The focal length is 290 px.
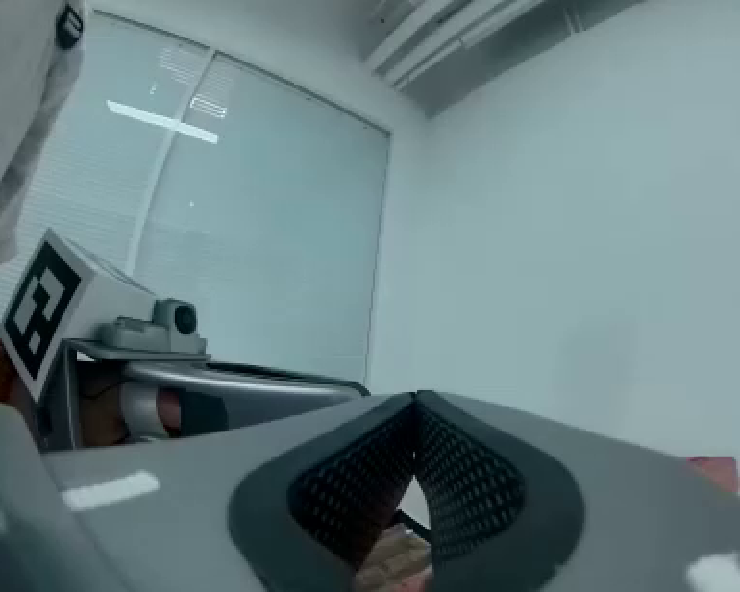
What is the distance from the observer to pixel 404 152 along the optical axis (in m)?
1.55

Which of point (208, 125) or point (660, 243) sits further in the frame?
point (208, 125)

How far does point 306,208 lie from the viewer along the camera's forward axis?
1.30 meters

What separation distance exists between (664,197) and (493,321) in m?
0.82

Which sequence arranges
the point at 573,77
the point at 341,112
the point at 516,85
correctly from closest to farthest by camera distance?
the point at 573,77
the point at 516,85
the point at 341,112

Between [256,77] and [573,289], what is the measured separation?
165.9cm

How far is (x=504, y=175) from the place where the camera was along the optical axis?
115.9cm

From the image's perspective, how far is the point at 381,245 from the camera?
1491 mm

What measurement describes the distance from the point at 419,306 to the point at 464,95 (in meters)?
1.29

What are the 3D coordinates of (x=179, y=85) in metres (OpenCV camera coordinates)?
(-0.865, -0.854, 0.988)

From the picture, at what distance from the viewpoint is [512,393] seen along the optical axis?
108.2cm

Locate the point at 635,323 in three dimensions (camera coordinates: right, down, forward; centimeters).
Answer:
(82.8, 11.9, 70.0)

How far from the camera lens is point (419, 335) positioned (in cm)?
159.3

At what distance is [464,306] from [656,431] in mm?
924

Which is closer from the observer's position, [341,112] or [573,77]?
[573,77]

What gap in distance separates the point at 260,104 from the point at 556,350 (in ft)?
5.36

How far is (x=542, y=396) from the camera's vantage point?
96.5cm

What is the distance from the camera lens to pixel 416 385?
1585 millimetres

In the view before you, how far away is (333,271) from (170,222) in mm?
715

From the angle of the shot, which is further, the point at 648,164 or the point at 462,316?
the point at 462,316

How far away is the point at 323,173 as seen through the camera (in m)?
1.33

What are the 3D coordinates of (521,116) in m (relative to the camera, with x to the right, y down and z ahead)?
(0.688, -0.835, 1.074)

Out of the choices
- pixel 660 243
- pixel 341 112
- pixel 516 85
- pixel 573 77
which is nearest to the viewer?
pixel 660 243
